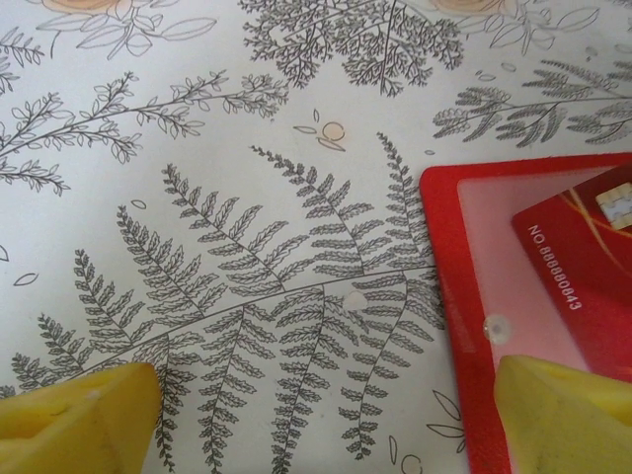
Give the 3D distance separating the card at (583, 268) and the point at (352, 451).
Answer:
About 8 cm, straight-line.
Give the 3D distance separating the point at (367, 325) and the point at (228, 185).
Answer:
About 6 cm, straight-line.
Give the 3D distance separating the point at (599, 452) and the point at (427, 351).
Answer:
About 5 cm, straight-line.
